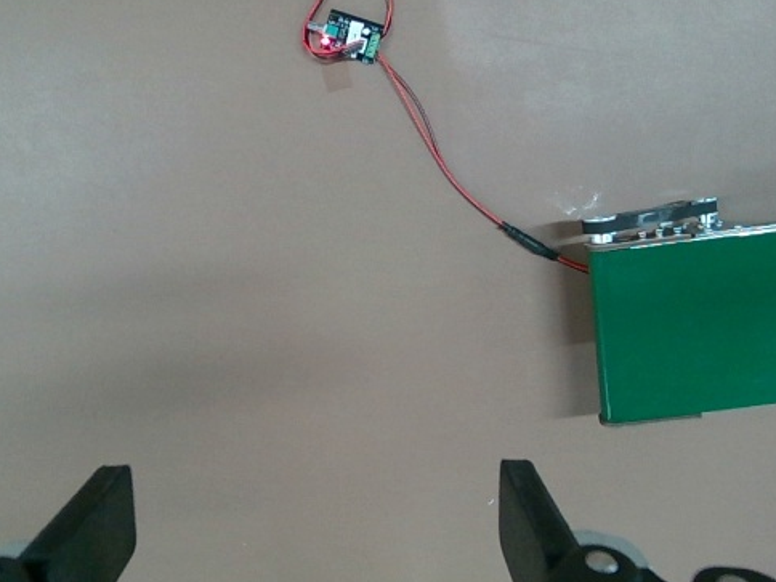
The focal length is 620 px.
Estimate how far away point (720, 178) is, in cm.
55.8
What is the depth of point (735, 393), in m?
0.513
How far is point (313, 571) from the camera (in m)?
0.627
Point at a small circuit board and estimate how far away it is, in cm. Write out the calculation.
Location: (345, 28)
Edge pixels: (326, 27), (379, 46)
Size in pixels = √((379 - 326)² + (46 - 27)²) = 56 px
Physical size ≈ 4.9 cm
Depth = focal length · physical size / size in pixels = 620 · 4.9 / 56 = 54.2 cm
